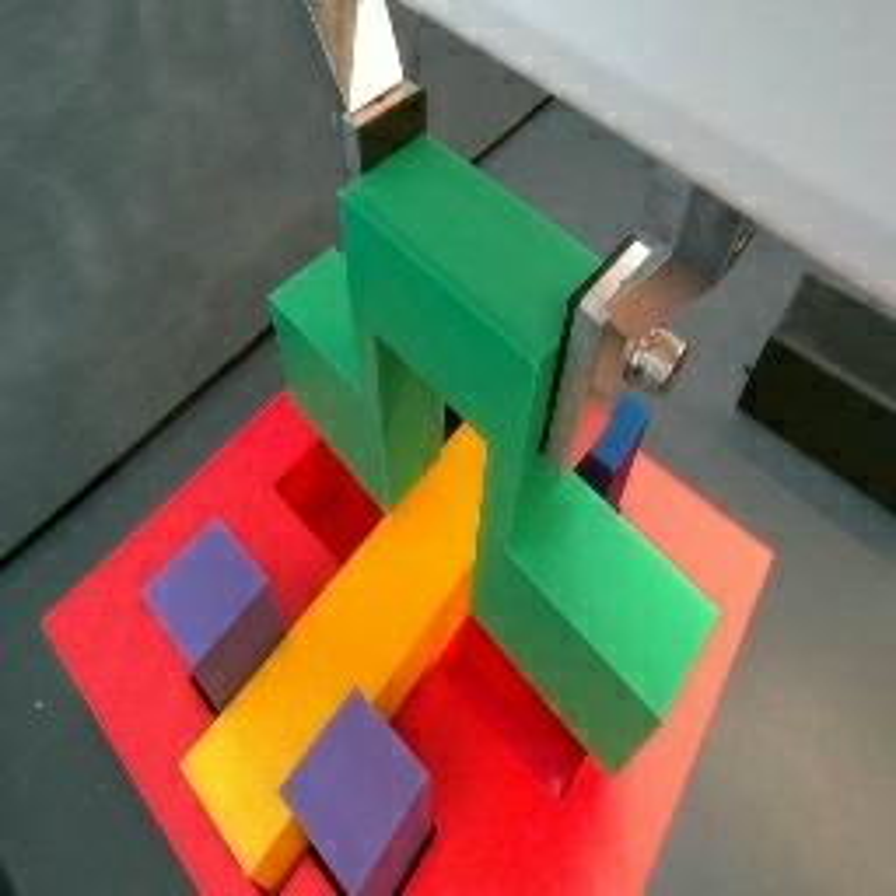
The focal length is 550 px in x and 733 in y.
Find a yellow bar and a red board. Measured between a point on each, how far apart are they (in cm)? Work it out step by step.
Yellow bar: pixel (397, 603), depth: about 20.5 cm
Red board: pixel (498, 827), depth: about 19.4 cm
Difference across the image: about 6.9 cm
Depth difference = 20.5 - 19.4 = 1.1 cm
Total distance = sqrt(difference across the image^2 + depth difference^2) = sqrt(6.9^2 + 1.1^2) = 7.0 cm
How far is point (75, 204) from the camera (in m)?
0.32
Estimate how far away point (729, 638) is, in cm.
22.9
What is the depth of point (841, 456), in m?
0.33
